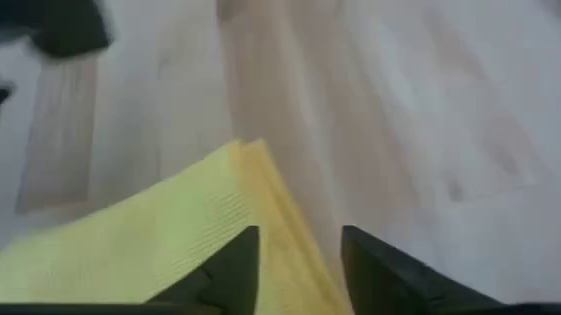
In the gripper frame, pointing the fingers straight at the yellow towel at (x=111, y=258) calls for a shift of 8.7 cm left and 3.5 cm down.
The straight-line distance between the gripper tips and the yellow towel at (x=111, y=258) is 10.1 cm.
